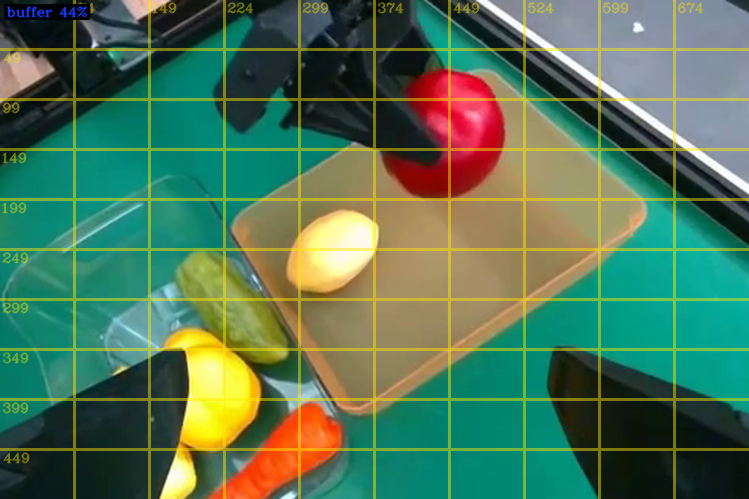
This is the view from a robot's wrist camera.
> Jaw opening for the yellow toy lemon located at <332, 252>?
5.4 cm
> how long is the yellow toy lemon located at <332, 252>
8.0 cm
